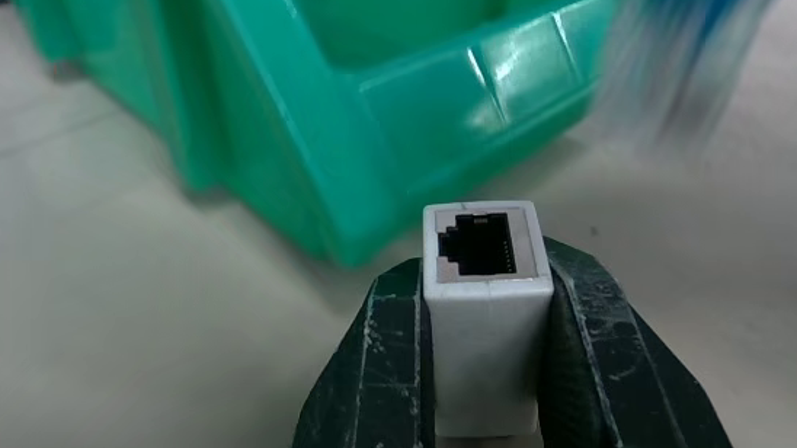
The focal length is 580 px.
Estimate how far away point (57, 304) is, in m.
0.112
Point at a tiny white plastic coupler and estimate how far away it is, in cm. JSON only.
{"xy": [485, 310], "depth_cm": 7.7}
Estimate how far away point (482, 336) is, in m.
0.080
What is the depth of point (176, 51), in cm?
10.4
